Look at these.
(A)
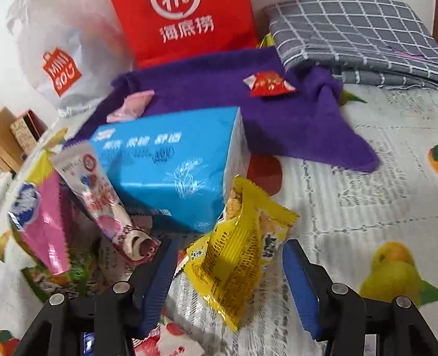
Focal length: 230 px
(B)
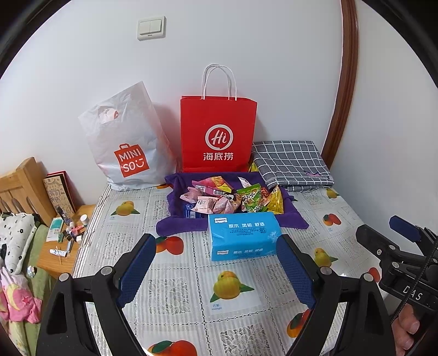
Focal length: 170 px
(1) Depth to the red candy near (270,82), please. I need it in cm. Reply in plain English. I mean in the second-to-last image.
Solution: The estimated depth of the red candy near (270,82) from the camera is 26.3 cm.
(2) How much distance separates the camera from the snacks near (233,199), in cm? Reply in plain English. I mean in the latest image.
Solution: The distance between the lens and the snacks near (233,199) is 44.3 cm.
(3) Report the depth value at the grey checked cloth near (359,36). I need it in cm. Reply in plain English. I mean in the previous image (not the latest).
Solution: The range from the camera to the grey checked cloth near (359,36) is 26.9 cm.
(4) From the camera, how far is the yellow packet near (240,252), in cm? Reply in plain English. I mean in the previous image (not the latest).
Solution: The distance between the lens and the yellow packet near (240,252) is 10.9 cm.
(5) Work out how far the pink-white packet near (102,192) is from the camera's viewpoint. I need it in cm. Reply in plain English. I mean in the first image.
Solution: The pink-white packet near (102,192) sits 14.4 cm from the camera.
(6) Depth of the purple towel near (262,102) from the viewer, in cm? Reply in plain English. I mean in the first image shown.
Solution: The depth of the purple towel near (262,102) is 26.9 cm.
